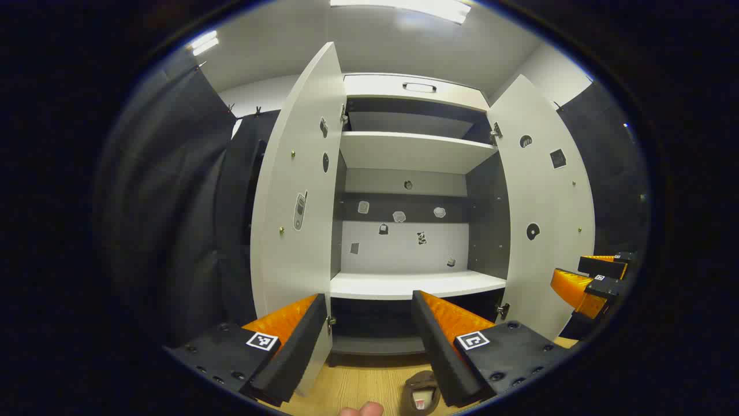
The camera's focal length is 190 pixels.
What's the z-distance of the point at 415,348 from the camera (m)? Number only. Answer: 0.338
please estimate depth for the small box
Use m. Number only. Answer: no small box in view
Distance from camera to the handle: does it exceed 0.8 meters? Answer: no
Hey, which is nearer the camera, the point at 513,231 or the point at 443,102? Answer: point at 513,231
